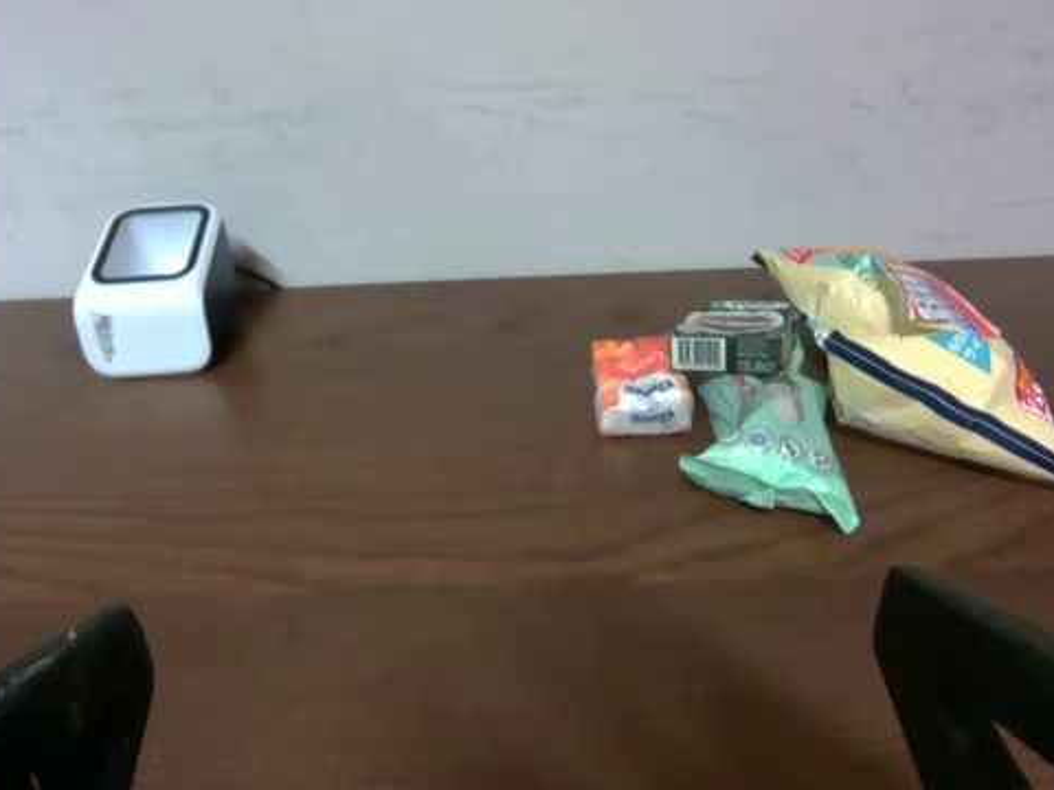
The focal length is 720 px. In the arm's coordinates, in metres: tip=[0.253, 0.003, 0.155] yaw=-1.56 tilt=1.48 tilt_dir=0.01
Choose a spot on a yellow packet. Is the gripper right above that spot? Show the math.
Yellow packet: at (934, 385)
Going straight down, the gripper lands: below the picture
Error right in the picture: about 0.212 m
Error up in the picture: about 0.238 m
Picture right, in the arm's axes = (cos(yaw), sin(yaw)) = (cos(-1.56), sin(-1.56)) = (0.011, -1.000)
Picture up, in the arm's axes = (-sin(yaw), cos(yaw)) = (1.000, 0.011)
Move = error right * picture right + error up * picture up = 0.212 * (0.011, -1.000) + 0.238 * (1.000, 0.011) = (0.240, -0.209) m
Target = tip + move = (0.253, 0.003) + (0.240, -0.209) = (0.493, -0.206) m
Distance to move = sqrt(0.240^2 + (-0.209)^2) = 0.318 m
Lined up (within 0.02 m)? 0.318 >= 0.02, so no
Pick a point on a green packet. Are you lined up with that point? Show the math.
Green packet: at (769, 464)
Going straight down, the gripper lands: below the picture
Error right in the picture: about 0.126 m
Error up in the picture: about 0.212 m
Picture right, in the arm's axes = (cos(yaw), sin(yaw)) = (cos(-1.56), sin(-1.56)) = (0.011, -1.000)
Picture up, in the arm's axes = (-sin(yaw), cos(yaw)) = (1.000, 0.011)
Move = error right * picture right + error up * picture up = 0.126 * (0.011, -1.000) + 0.212 * (1.000, 0.011) = (0.213, -0.124) m
Target = tip + move = (0.253, 0.003) + (0.213, -0.124) = (0.466, -0.121) m
Distance to move = sqrt(0.213^2 + (-0.124)^2) = 0.246 m
Lined up (within 0.02 m)? 0.246 >= 0.02, so no
